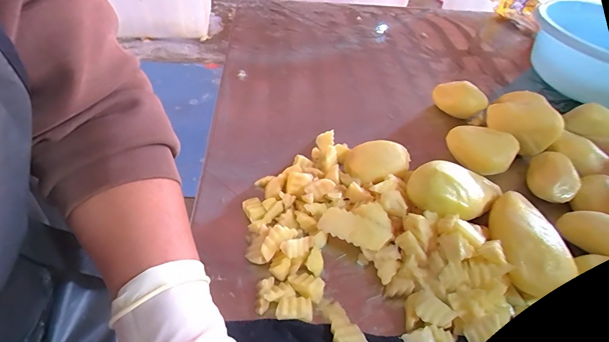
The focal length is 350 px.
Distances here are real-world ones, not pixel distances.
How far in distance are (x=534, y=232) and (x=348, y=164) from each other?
19.4 centimetres

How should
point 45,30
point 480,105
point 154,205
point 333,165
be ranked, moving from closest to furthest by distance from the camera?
point 45,30 < point 154,205 < point 333,165 < point 480,105

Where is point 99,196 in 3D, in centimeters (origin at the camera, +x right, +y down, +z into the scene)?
(-13.0, 1.6, 22.1)

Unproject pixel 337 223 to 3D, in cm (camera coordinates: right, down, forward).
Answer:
(3.3, 5.2, 34.6)

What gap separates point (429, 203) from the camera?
34.3 centimetres

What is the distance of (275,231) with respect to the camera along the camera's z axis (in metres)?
0.335

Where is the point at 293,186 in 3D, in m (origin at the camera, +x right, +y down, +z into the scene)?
(-0.012, 0.017, 0.375)

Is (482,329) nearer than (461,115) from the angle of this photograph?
Yes

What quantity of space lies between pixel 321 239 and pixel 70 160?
0.221 m

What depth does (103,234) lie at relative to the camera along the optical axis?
0.713ft

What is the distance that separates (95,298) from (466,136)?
1.402 feet

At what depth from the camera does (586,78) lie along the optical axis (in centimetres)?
54.5

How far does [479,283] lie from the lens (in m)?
0.297

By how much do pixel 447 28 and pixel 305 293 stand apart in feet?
3.252

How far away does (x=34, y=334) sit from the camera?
10.17 inches

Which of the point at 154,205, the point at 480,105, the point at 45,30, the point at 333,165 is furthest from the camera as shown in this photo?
the point at 480,105

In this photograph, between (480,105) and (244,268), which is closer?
(244,268)

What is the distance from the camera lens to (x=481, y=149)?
1.359 feet

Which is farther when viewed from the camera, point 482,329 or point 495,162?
point 495,162

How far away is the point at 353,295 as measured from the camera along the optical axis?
1.054 ft

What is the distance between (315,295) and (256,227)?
90 millimetres

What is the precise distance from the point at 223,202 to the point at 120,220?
0.557 feet

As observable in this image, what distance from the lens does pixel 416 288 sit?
0.310 m
